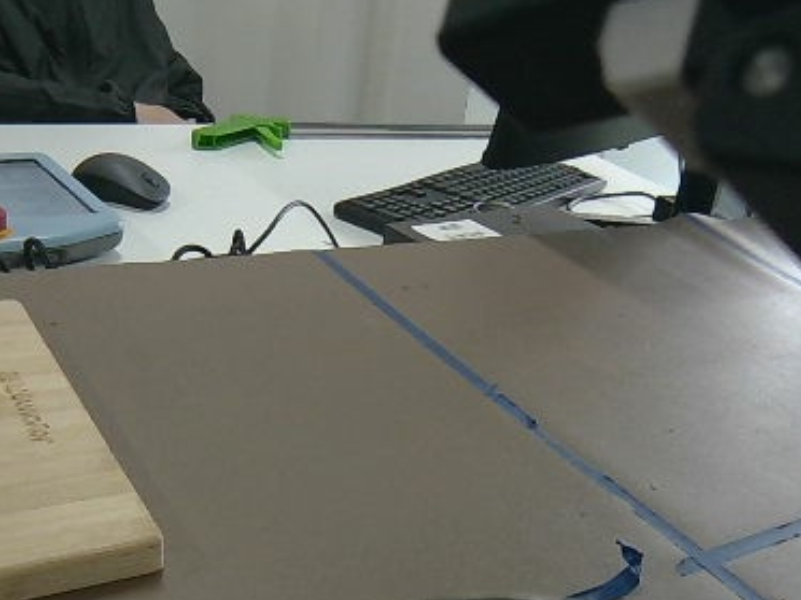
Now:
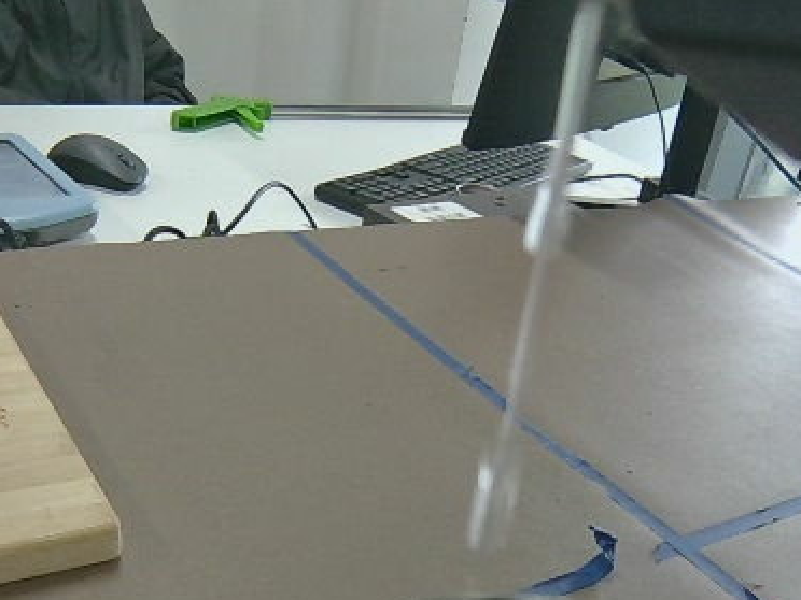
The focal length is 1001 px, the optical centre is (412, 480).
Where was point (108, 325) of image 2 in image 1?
[142, 343]
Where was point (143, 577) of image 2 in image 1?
[184, 589]
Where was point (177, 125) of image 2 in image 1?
[198, 144]
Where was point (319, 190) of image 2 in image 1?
[339, 208]
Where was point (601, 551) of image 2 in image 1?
[628, 565]
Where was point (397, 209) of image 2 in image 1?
[417, 228]
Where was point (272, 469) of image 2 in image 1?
[305, 485]
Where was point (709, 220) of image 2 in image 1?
[725, 238]
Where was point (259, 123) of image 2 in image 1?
[278, 142]
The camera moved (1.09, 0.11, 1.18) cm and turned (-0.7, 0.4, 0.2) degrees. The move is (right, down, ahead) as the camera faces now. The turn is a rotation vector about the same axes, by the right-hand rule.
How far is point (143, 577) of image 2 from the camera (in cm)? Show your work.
Same point in image 1: (184, 589)
Lens distortion: small
Without the rotation = (184, 589) rotated by (0.7, -0.4, -0.2) degrees = (177, 578)
Parallax in x = 177 - 143 = 34 px
Pixels from centre = 177 - 412 = -235 px
Depth = (focal length · move right - pixels from centre · move ahead) / parallax = (1001 · 1.09 - (-235) · 1.18) / 34 = (1091.09 - (-277.3)) / 34 = 1368.39 / 34 = 40.2 cm
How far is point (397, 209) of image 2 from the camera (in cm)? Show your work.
Same point in image 1: (417, 228)
Lens distortion: small
Without the rotation = (417, 228) rotated by (0.7, -0.4, -0.2) degrees = (409, 215)
Parallax in x = 409 - 397 = 12 px
Pixels from centre = 409 - 412 = -3 px
Depth = (focal length · move right - pixels from centre · move ahead) / parallax = (1001 · 1.09 - (-3) · 1.18) / 12 = (1091.09 - (-3.54)) / 12 = 1094.63 / 12 = 91.2 cm
